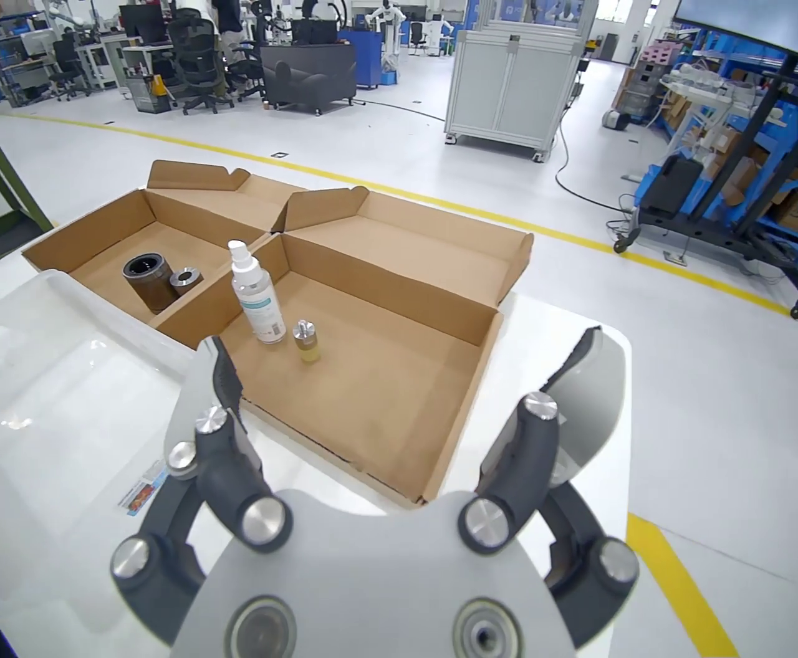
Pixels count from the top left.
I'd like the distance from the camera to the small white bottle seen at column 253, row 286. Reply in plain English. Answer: From the viewpoint of this photo, the small white bottle seen at column 253, row 286 is 310 mm away.
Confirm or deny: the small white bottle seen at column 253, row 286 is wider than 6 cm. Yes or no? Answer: no
